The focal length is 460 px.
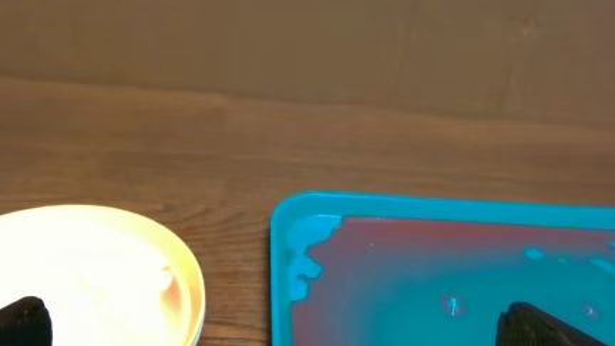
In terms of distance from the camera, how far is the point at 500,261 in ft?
1.249

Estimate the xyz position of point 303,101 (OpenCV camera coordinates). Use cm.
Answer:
(-0.6, -9.6, 62.0)

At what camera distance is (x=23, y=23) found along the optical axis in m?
0.561

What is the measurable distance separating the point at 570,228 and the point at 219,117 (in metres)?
0.379

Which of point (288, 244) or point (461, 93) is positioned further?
point (461, 93)

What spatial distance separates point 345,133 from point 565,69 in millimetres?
319

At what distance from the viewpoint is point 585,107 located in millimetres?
657

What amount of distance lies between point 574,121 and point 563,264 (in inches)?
14.02

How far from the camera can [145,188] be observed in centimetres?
40.8

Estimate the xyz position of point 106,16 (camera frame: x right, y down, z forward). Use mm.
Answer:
(-255, -198, 562)

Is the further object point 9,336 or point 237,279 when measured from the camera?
point 237,279

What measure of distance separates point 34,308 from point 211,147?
0.405 meters

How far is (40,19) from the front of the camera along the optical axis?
560 mm

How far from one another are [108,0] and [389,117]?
0.384 metres

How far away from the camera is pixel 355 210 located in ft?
1.333

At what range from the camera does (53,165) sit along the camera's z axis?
420 mm

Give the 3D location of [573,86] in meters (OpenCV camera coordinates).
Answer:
(0.356, -0.117, 0.640)

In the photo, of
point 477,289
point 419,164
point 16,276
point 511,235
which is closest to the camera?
point 16,276

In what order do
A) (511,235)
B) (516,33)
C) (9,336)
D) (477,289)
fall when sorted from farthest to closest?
(516,33) > (511,235) > (477,289) > (9,336)

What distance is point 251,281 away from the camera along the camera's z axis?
12.98 inches

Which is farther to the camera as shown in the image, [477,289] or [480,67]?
[480,67]

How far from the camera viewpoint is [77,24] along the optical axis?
0.565 meters

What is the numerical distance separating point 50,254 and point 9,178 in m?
0.133
